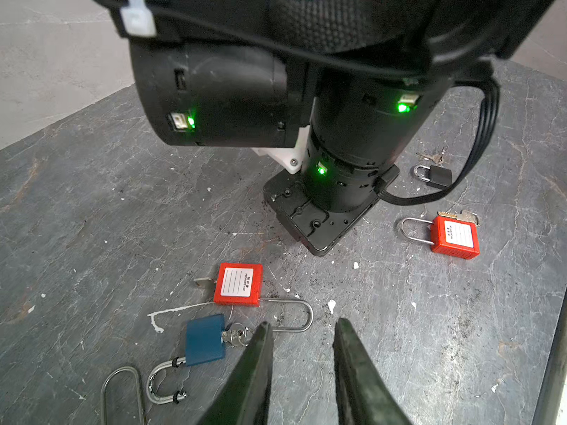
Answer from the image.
Based on this photo, what's the distance between the surface at column 229, row 317 and the small black padlock seen at column 439, row 175, in cm? No need to be exact. Straight line: 32 centimeters.
Can you tell how far the blue padlock seen at column 205, row 340 is from the camera, in cm? No need to be exact. 24 centimeters, roughly.
What's the range from the camera to the small black padlock seen at column 439, row 175, in cm? No need to be exact. Looks like 32 centimeters.
Depth estimate for the surface at column 22, row 410, please. (in cm) No need to be exact. It's 24 centimeters away.
